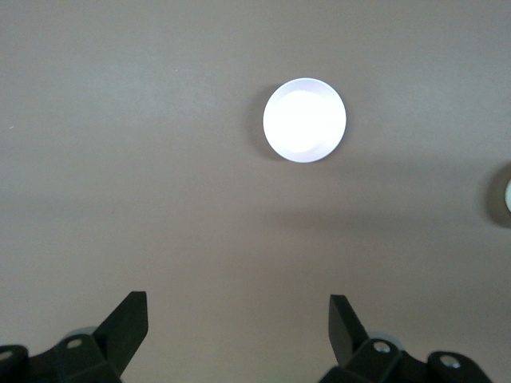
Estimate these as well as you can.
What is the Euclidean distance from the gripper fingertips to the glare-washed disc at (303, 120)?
About 382 millimetres from the glare-washed disc at (303, 120).
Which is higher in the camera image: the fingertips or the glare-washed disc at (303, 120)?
The glare-washed disc at (303, 120) is higher in the camera image.
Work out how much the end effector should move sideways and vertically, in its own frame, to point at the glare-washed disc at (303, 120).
It's 82 millimetres to the right and 152 millimetres up.
